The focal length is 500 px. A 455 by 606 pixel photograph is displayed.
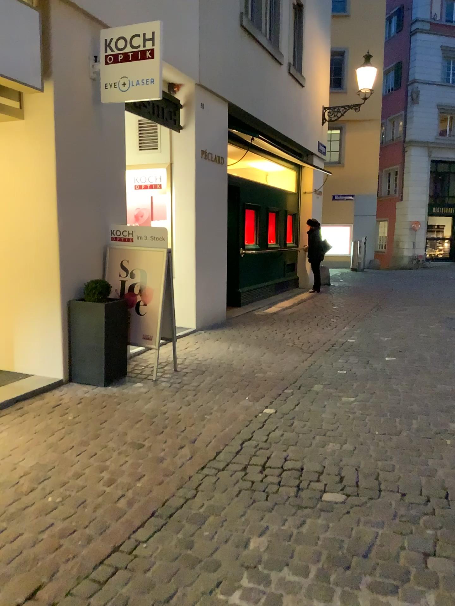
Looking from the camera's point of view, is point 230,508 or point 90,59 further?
point 90,59

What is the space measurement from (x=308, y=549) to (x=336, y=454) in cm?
94

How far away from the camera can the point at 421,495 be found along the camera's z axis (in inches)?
95.7

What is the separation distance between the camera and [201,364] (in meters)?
4.88

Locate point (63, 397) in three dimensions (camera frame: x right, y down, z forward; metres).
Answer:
(-1.25, 0.78, 3.87)

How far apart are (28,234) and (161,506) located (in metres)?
2.76

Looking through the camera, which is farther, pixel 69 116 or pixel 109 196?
pixel 109 196

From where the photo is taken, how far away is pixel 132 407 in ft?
12.2

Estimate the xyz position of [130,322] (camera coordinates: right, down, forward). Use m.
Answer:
(-0.86, 0.23, 4.50)

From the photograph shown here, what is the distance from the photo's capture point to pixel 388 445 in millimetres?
3012

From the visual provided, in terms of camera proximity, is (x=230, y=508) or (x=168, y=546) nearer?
(x=168, y=546)

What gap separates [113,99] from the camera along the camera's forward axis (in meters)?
4.31

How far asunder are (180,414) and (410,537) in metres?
1.88

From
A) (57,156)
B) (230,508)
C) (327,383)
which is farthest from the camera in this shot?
(327,383)

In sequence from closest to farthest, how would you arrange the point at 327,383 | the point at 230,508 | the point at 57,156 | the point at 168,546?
the point at 168,546 → the point at 230,508 → the point at 57,156 → the point at 327,383

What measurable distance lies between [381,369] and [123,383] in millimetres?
2333

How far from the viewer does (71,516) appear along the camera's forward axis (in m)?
2.31

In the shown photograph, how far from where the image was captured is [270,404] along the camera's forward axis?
3.83 m

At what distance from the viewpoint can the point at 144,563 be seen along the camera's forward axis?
1982mm

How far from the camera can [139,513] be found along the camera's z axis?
2.35m

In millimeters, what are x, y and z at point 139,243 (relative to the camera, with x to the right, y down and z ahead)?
(-790, -479, 4570)

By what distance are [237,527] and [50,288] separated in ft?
9.06

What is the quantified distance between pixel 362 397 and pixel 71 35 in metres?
3.75
